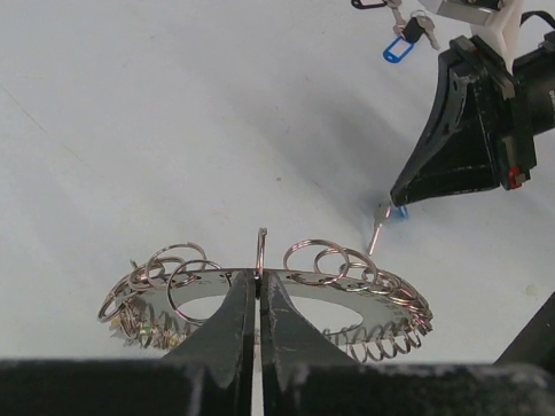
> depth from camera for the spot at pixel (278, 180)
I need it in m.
Maybe 0.433 meters.
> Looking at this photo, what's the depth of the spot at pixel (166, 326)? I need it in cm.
17.9 centimeters from the camera.
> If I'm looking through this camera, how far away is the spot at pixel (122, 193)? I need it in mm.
Roughly 403 millimeters from the viewpoint.
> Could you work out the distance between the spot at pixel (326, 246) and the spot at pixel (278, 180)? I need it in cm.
Roughly 8.0 centimeters in a straight line.
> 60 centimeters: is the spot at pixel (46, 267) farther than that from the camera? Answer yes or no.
no
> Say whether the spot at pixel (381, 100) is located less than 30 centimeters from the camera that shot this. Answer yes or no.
no
